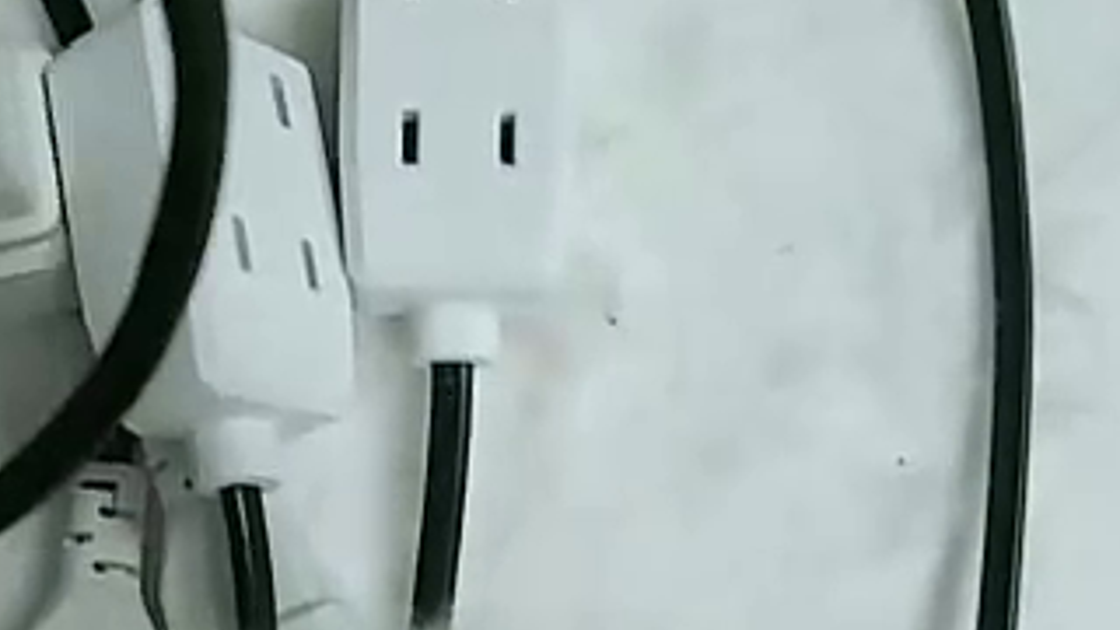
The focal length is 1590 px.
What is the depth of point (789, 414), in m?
0.212
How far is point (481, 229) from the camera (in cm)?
19.4
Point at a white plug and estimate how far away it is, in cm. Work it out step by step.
Position in the image: (453, 68)
Opposite edges: (341, 136), (568, 136)
Size in pixels = 568 - 341 = 227 px
True size ~ 2.8 cm
Depth = focal length * true size / size in pixels = 1590 * 2.8 / 227 = 19.6 cm
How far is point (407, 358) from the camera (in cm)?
21.1
